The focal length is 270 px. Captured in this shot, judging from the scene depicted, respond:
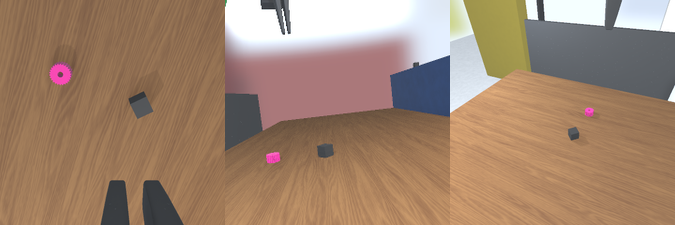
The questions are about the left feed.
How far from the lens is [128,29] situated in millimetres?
410

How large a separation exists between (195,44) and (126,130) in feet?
0.591

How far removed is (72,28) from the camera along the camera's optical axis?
40.7 cm

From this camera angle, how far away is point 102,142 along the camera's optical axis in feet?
1.569

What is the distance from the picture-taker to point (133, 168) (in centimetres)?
50.0

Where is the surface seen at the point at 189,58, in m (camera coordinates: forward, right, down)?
(0.430, 0.123, -0.086)

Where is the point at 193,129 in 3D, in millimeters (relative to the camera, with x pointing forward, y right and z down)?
(475, 144, 30)

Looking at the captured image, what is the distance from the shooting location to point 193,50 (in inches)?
16.73

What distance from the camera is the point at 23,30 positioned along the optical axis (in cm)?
40.6

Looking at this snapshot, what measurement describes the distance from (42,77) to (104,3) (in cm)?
14.8

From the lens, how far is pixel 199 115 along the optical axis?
1.530 ft

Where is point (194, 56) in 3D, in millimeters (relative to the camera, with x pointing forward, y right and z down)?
(429, 130, -88)

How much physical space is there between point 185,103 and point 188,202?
209mm

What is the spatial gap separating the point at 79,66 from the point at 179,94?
17.1 centimetres

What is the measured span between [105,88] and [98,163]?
0.142 m

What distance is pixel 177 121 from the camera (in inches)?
18.45

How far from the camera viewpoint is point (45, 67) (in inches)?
16.80
